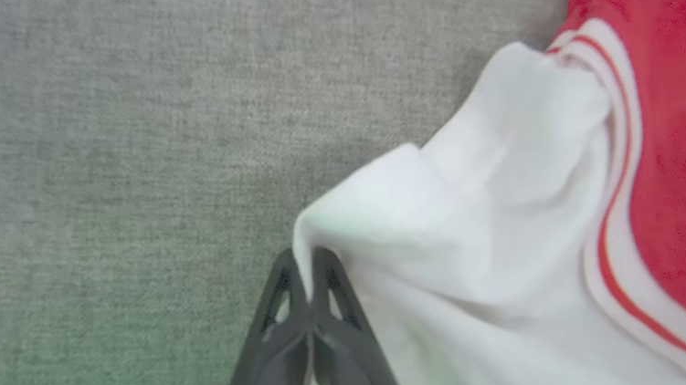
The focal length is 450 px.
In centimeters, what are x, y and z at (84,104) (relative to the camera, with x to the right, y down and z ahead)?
(-5.8, -2.0, 9.6)

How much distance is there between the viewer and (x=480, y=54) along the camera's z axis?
124 mm

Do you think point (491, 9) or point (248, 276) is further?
point (491, 9)

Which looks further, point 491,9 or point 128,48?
point 491,9

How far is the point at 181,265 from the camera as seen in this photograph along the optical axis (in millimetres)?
98

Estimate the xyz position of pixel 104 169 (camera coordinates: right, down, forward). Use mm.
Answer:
(-53, -5, 96)

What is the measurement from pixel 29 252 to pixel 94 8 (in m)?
0.06

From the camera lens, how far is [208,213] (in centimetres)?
10.1

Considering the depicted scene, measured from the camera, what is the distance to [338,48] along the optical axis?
114mm

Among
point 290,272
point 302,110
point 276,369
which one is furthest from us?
point 302,110

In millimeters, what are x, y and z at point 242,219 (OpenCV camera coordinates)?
(-23, 6, 102)

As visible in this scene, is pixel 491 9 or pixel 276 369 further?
pixel 491 9

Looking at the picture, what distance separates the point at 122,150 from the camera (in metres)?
0.10

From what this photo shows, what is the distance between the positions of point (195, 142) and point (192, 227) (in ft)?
0.06

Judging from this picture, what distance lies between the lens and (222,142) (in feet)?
0.34

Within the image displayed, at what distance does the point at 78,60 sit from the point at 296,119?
0.05m

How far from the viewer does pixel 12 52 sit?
93 mm

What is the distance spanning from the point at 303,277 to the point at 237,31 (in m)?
0.06

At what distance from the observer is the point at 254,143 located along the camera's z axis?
0.344 feet

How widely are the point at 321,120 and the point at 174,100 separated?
35 millimetres

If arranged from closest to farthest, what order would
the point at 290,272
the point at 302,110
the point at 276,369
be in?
the point at 276,369, the point at 290,272, the point at 302,110

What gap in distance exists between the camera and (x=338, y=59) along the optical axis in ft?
0.37

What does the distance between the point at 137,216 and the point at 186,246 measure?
0.01m
